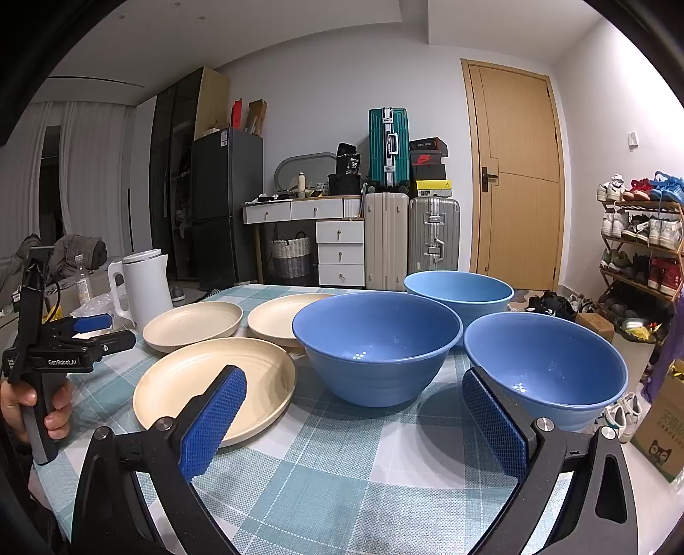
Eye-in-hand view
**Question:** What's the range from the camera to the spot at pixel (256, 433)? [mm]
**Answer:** 202 mm.

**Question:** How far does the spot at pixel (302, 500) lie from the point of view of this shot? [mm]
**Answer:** 149 mm.

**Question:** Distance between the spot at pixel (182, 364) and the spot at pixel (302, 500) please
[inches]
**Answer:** 10.1 in.

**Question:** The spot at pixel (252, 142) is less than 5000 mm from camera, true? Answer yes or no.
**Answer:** Yes.

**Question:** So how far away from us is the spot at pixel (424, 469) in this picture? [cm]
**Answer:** 17.5 cm.

